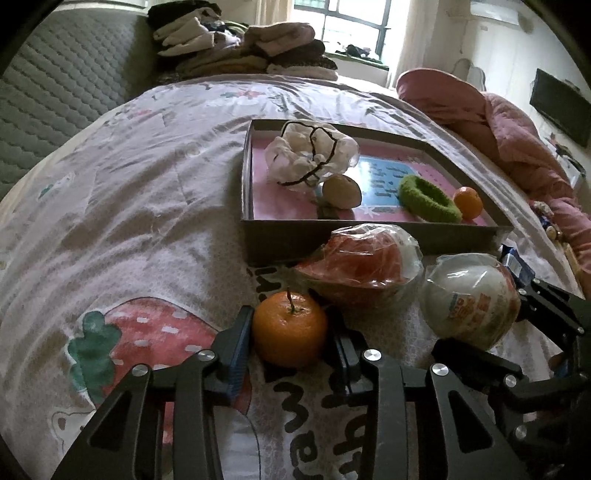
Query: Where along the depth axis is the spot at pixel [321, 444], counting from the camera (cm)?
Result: Approximately 8.1 cm.
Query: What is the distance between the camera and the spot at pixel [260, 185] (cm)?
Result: Around 20.5 cm.
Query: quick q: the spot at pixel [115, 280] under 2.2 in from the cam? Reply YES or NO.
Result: NO
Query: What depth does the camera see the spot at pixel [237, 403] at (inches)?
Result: Around 3.5 in.
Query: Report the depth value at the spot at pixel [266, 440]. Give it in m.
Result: The depth is 0.080 m.
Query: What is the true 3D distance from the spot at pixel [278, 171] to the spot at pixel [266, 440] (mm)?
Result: Just about 194 mm.
